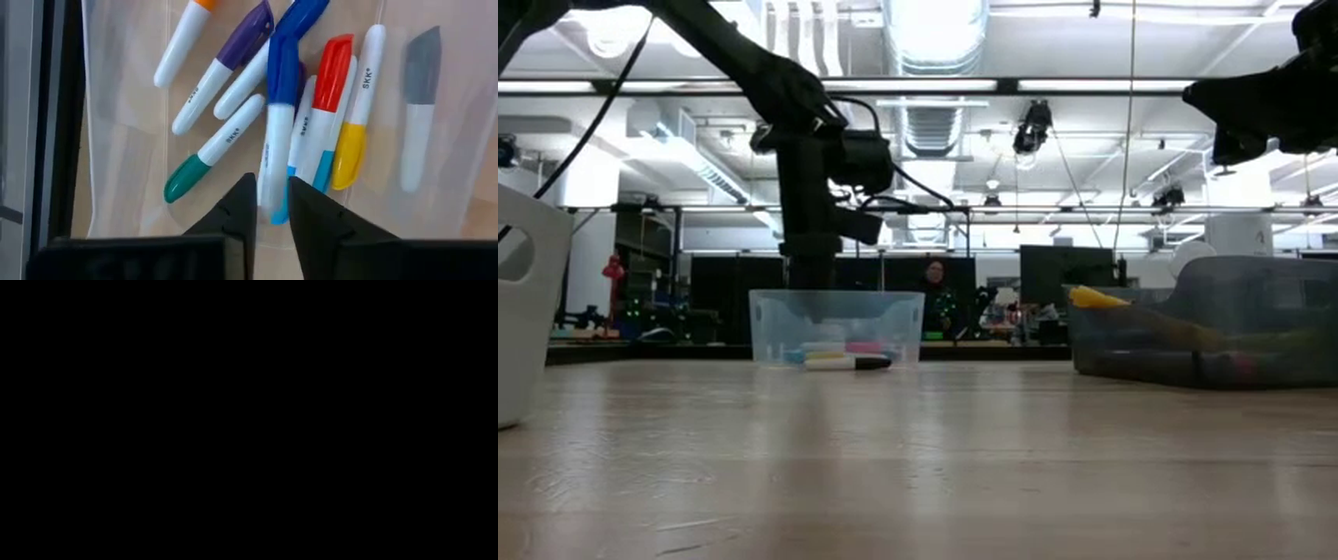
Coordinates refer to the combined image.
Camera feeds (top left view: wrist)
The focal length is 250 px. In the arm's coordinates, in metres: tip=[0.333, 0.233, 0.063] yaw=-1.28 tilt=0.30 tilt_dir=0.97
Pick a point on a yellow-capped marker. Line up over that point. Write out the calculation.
Yellow-capped marker: pixel (357, 110)
Going straight down, the gripper lands at: (275, 183)
Error right in the picture ≈ 0.040 m
Error up in the picture ≈ 0.033 m
Picture right, in the arm's axes = (cos(yaw), sin(yaw)) = (cos(-1.28), sin(-1.28)) = (0.287, -0.958)
Picture up, in the arm's axes = (-sin(yaw), cos(yaw)) = (0.958, 0.287)
Move = error right · picture right + error up · picture up = 0.040 · (0.287, -0.958) + 0.033 · (0.958, 0.287) = (0.043, -0.029) m
New position = tip + move = (0.333, 0.233) + (0.043, -0.029) = (0.376, 0.204) m
Length of the move = √(0.043² + (-0.029)²) = 0.052 m
Already lined up (within 0.02 m)? 0.052 ≥ 0.02, so no
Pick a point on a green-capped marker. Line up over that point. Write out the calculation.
Green-capped marker: pixel (216, 157)
Going straight down, the gripper lands at: (275, 183)
Error right in the picture ≈ -0.037 m
Error up in the picture ≈ 0.006 m
Picture right, in the arm's axes = (cos(yaw), sin(yaw)) = (cos(-1.28), sin(-1.28)) = (0.287, -0.958)
Picture up, in the arm's axes = (-sin(yaw), cos(yaw)) = (0.958, 0.287)
Move = error right · picture right + error up · picture up = -0.037 · (0.287, -0.958) + 0.006 · (0.958, 0.287) = (-0.005, 0.037) m
New position = tip + move = (0.333, 0.233) + (-0.005, 0.037) = (0.328, 0.270) m
Length of the move = √((-0.005)² + 0.037²) = 0.037 m
Already lined up (within 0.02 m)? 0.037 ≥ 0.02, so no
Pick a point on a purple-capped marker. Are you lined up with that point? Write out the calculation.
Purple-capped marker: pixel (222, 65)
Going straight down, the gripper lands at: (275, 183)
Error right in the picture ≈ -0.031 m
Error up in the picture ≈ 0.056 m
Picture right, in the arm's axes = (cos(yaw), sin(yaw)) = (cos(-1.28), sin(-1.28)) = (0.287, -0.958)
Picture up, in the arm's axes = (-sin(yaw), cos(yaw)) = (0.958, 0.287)
Move = error right · picture right + error up · picture up = -0.031 · (0.287, -0.958) + 0.056 · (0.958, 0.287) = (0.045, 0.046) m
New position = tip + move = (0.333, 0.233) + (0.045, 0.046) = (0.378, 0.279) m
Length of the move = √(0.045² + 0.046²) = 0.064 m
Lined up (within 0.02 m)? 0.064 ≥ 0.02, so no
